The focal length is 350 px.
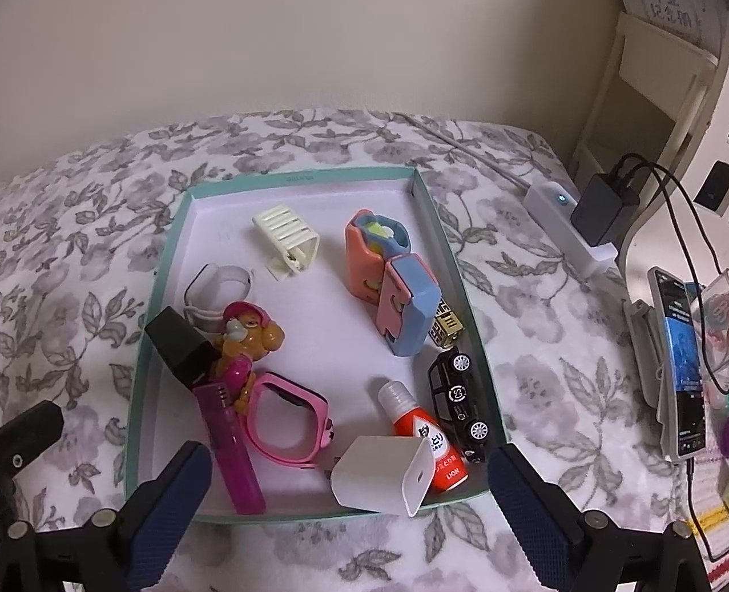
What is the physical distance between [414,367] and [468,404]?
0.054 metres

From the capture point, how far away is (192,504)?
0.264ft

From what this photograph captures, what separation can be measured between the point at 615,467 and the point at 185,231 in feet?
1.377

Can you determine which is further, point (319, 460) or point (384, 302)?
point (384, 302)

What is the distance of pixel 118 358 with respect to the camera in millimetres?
231

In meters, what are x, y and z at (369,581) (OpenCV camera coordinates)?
(0.005, 0.161, 0.152)

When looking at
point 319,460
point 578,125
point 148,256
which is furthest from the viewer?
point 578,125

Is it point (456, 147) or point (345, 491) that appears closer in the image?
point (345, 491)

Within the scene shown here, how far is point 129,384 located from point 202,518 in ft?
0.419

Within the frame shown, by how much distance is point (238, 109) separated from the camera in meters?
0.476

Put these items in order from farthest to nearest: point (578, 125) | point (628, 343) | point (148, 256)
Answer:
point (578, 125)
point (148, 256)
point (628, 343)

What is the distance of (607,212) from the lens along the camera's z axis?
256mm

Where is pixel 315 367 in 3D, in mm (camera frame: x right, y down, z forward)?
(-33, 48, 232)

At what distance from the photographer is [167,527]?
0.213 feet

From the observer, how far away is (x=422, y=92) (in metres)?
0.469

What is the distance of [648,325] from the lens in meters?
0.260

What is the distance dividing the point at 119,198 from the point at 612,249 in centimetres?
57.0

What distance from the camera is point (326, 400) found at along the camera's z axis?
20.5 cm

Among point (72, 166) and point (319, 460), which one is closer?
point (319, 460)

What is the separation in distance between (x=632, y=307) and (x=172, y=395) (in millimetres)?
412

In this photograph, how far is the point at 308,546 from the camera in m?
0.164

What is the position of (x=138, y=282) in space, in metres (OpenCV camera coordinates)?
(-0.208, -0.019, 0.278)

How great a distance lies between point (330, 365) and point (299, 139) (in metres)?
0.321
